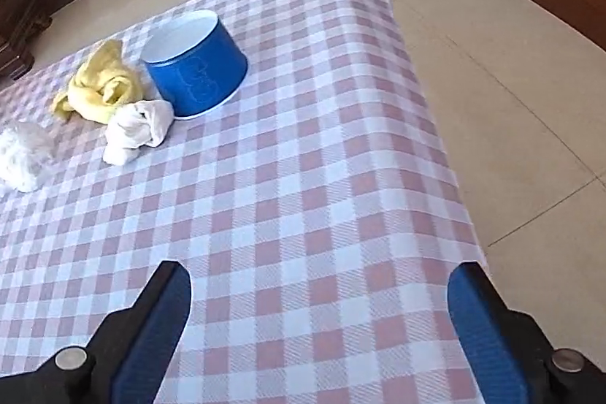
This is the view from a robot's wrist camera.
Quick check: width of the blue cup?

Approximately 2.7 inches.

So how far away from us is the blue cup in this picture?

That's 12.5 inches.

